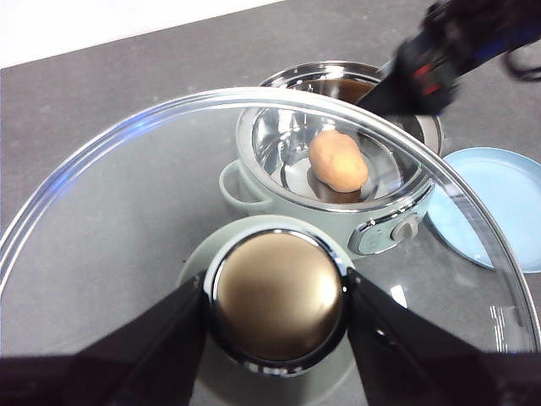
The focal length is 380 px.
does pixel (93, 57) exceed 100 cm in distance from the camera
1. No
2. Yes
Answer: 1
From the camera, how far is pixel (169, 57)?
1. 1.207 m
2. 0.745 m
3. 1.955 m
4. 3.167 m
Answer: 2
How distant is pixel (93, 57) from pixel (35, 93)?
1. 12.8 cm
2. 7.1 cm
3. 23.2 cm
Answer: 1
